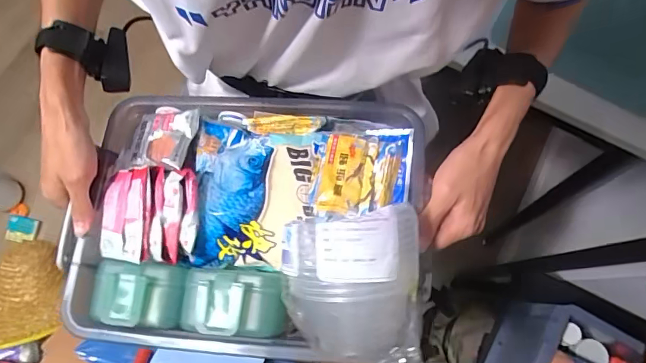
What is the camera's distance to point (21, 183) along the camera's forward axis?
1.560 m

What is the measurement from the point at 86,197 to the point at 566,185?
1.020m

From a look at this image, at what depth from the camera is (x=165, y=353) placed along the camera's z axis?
1146 millimetres

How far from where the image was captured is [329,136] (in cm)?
47.4

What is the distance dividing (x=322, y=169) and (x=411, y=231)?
0.125 meters

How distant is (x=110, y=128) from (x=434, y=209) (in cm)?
37.4

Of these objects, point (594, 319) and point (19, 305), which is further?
point (19, 305)

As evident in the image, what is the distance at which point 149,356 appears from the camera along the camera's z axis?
1.150 meters

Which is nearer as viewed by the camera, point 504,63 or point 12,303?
point 504,63

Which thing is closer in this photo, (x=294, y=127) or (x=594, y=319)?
(x=294, y=127)

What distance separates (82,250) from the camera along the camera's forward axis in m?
0.454

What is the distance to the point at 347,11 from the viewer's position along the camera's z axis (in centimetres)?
34.3

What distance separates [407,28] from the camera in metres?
0.349

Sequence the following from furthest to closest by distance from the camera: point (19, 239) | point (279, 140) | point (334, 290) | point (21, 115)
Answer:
1. point (21, 115)
2. point (19, 239)
3. point (279, 140)
4. point (334, 290)

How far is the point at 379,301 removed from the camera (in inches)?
14.43

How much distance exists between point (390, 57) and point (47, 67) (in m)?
0.347

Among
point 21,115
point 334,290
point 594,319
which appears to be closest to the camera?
point 334,290

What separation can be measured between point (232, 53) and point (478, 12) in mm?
222

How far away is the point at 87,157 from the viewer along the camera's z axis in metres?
0.447

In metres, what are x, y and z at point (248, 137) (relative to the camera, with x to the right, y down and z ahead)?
(-0.085, -0.050, 0.492)

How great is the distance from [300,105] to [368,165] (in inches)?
4.92

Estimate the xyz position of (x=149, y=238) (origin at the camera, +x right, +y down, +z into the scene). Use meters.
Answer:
(-0.180, 0.059, 0.446)

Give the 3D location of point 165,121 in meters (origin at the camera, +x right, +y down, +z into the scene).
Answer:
(-0.177, -0.068, 0.485)
